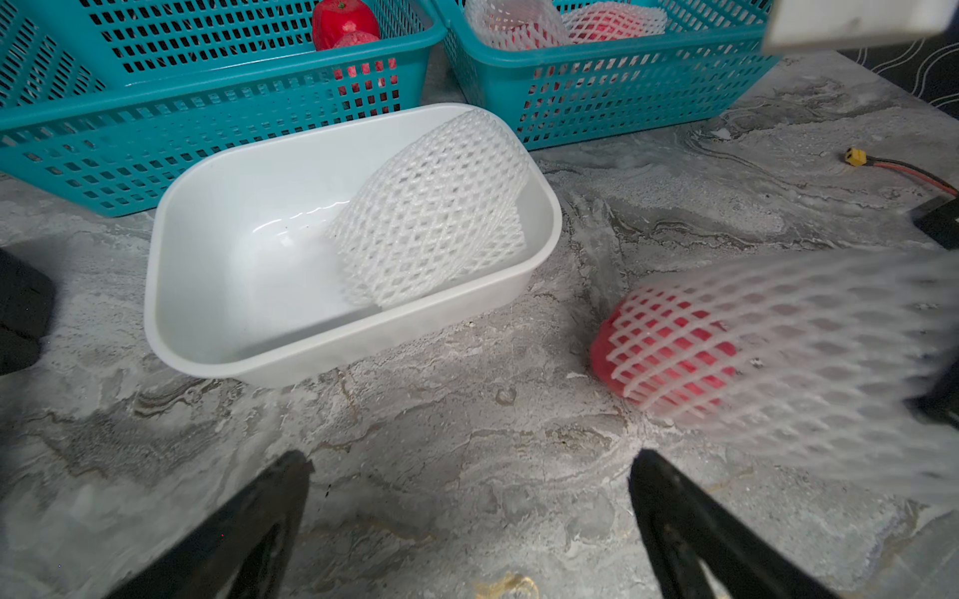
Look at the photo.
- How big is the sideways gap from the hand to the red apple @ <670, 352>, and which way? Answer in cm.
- The TCP must translate sideways to align with the red apple @ <670, 352>, by 9.6 cm to the right.
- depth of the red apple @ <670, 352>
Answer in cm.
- The red apple @ <670, 352> has a depth from the camera of 16.4 cm.
